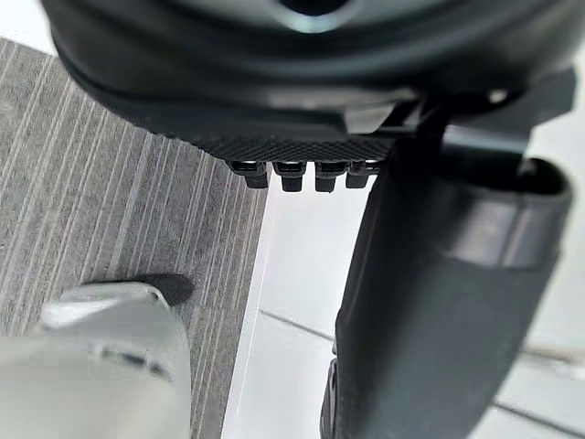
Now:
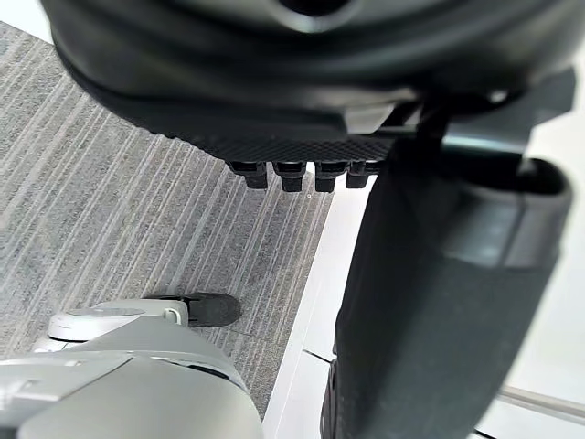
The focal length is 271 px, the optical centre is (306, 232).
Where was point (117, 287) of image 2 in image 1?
[50, 279]
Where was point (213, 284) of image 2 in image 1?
[157, 262]
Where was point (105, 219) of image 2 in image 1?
[19, 207]
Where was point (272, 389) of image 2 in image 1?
[237, 350]
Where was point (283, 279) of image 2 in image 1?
[233, 246]
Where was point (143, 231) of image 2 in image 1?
[66, 215]
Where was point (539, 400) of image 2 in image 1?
hidden
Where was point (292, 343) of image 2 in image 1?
[249, 306]
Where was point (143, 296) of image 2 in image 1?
[82, 284]
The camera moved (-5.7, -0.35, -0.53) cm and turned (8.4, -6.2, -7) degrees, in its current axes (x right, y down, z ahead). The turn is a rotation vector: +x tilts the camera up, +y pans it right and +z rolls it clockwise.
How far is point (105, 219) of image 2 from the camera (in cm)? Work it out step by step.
In image 1: (19, 207)
Lens distortion: too large to triangulate
Depth by eye ≈ 56.0 cm
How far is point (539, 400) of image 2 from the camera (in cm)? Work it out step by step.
In image 1: hidden, so can't triangulate
Depth by eye ≈ 17.0 cm
